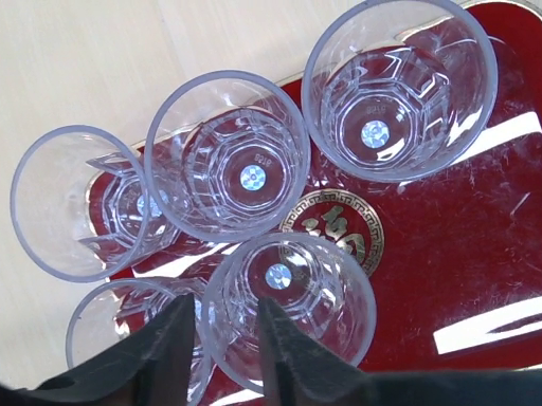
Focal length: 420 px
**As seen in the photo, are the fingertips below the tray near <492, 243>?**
yes

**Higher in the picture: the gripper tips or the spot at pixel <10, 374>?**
the gripper tips

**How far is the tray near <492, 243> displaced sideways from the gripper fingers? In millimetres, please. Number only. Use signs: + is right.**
129

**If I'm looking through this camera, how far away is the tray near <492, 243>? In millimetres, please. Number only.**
201

